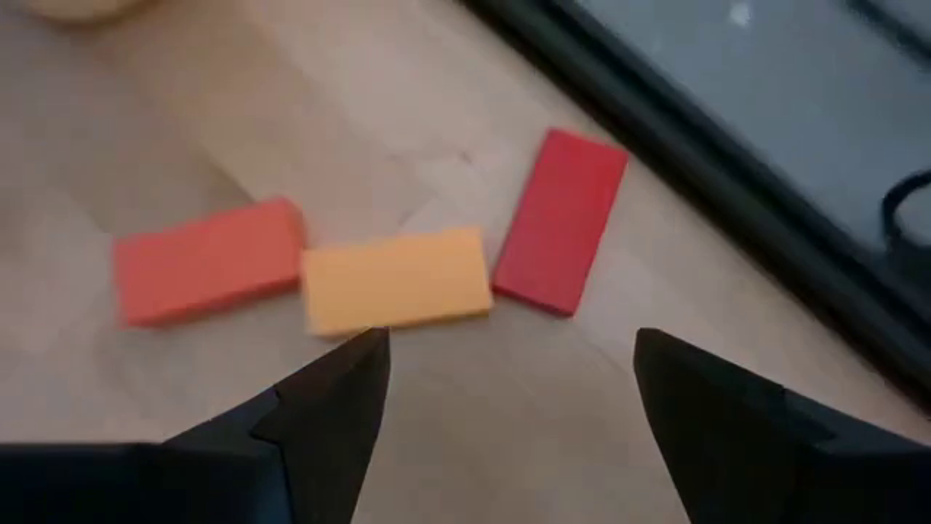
**How much should the claw move across and up or down to aim at the red bar at (x=560, y=219) (centimetres)?**
2.0 cm to the right, 1.5 cm up

**The red-orange bar at (x=208, y=259), left or right of the fingertips, and how much (centimetres)?**
9.6 cm to the left

**Q: how far are the fingertips from the orange bar at (x=396, y=281) (centimetres)?**
5.7 cm

**How far is the red-orange bar at (x=208, y=259) from the tool's pointing line, up or down, in the wrist camera image (centimetres)?**
0.2 cm up

**In gripper-forward terms, how far away is the red bar at (x=560, y=219) from the tips (centimetres)?**
5.6 cm

**Estimate the camera's range to the red-orange bar at (x=208, y=259). [centimetres]**
15.5 cm

